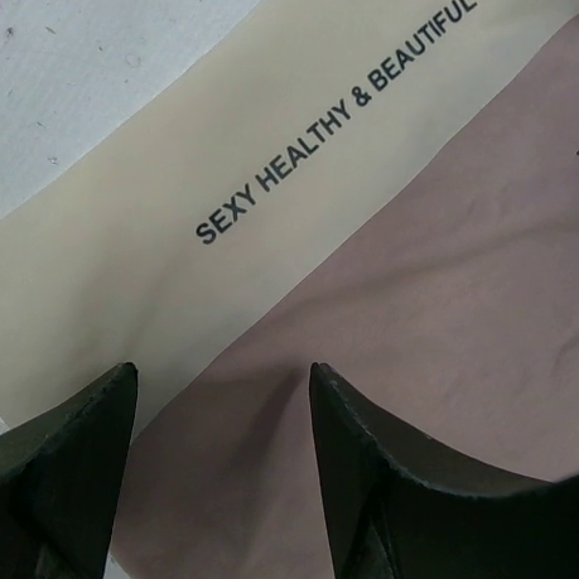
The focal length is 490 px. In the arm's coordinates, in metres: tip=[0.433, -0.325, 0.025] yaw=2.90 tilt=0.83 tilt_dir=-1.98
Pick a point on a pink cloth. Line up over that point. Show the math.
Pink cloth: pixel (472, 300)
Going straight down, the gripper lands at: (220, 366)
Offset right in the image ≈ 0.091 m
Offset up in the image ≈ 0.020 m
Image right, in the arm's axes = (cos(yaw), sin(yaw)) = (cos(2.90), sin(2.90)) = (-0.971, 0.239)
Image up, in the arm's axes = (-sin(yaw), cos(yaw)) = (-0.239, -0.971)
Move = offset right * image right + offset up * image up = 0.091 * (-0.971, 0.239) + 0.020 * (-0.239, -0.971) = (-0.093, 0.002) m
Goal = tip + move = (0.433, -0.325) + (-0.093, 0.002) = (0.340, -0.323) m
Length of the move = sqrt((-0.093)^2 + 0.002^2) = 0.093 m
Already lined up (within 0.02 m)? 0.093 >= 0.02, so no
